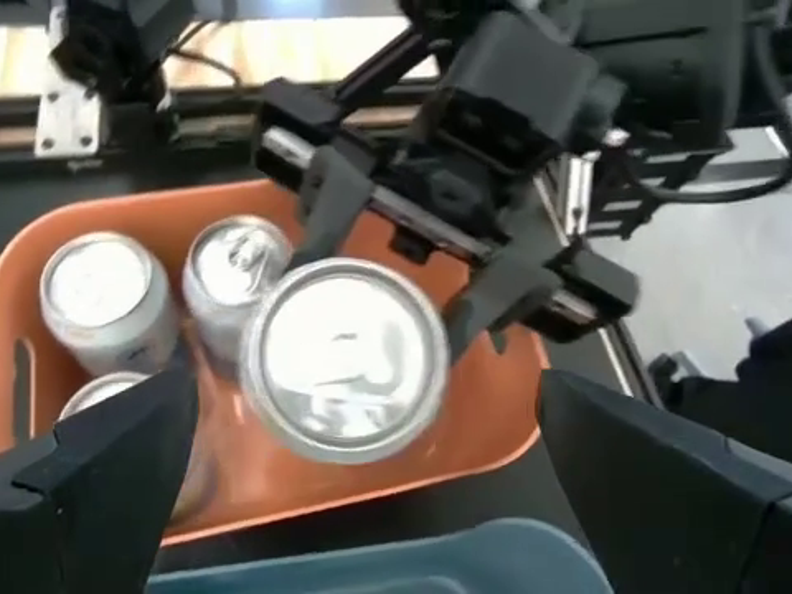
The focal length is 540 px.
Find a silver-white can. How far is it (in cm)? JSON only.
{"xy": [241, 248], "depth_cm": 28.9}
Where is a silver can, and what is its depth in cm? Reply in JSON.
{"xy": [344, 362], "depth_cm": 15.9}
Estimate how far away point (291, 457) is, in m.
0.358
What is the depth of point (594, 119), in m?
0.186
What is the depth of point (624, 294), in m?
0.222
